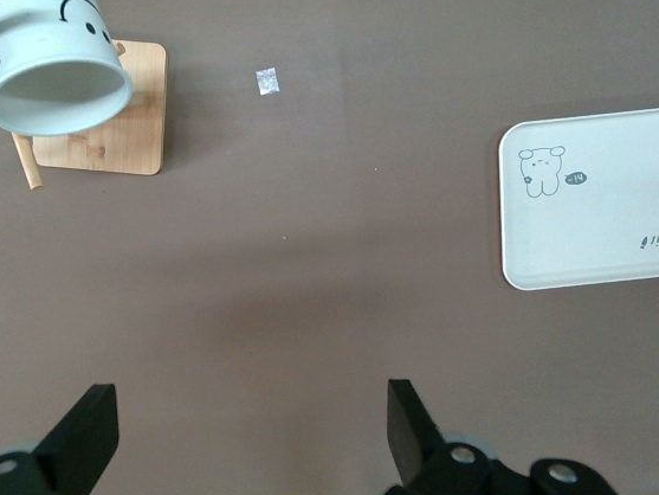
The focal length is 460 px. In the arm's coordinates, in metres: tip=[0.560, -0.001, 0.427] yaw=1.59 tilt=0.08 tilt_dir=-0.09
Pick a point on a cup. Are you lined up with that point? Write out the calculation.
Cup: pixel (45, 59)
Spot straight below the gripper: (278, 211)
Offset right in the image ≈ -0.132 m
Offset up in the image ≈ 0.141 m
Image right, in the arm's axes = (cos(yaw), sin(yaw)) = (cos(1.59), sin(1.59)) = (-0.019, 1.000)
Image up, in the arm's axes = (-sin(yaw), cos(yaw)) = (-1.000, -0.019)
Move = offset right × image right + offset up × image up = -0.132 × (-0.019, 1.000) + 0.141 × (-1.000, -0.019) = (-0.138, -0.135) m
New position = tip + move = (0.560, -0.001) + (-0.138, -0.135) = (0.422, -0.136) m
Distance to move = √((-0.138)² + (-0.135)²) = 0.193 m
Lined up (within 0.02 m)? 0.193 ≥ 0.02, so no
